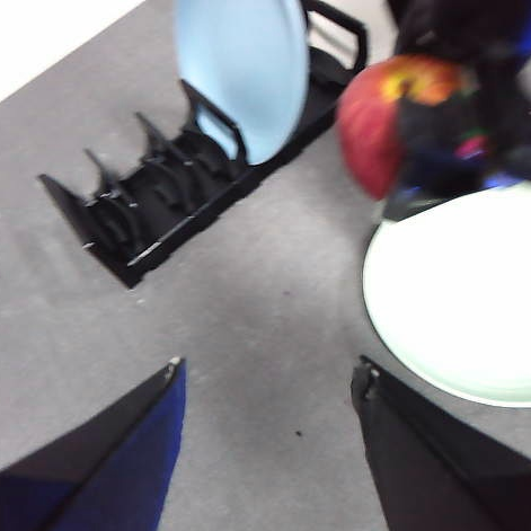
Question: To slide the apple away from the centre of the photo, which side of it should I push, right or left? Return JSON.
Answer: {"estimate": "left"}

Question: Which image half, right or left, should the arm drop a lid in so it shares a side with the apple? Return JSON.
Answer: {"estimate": "right"}

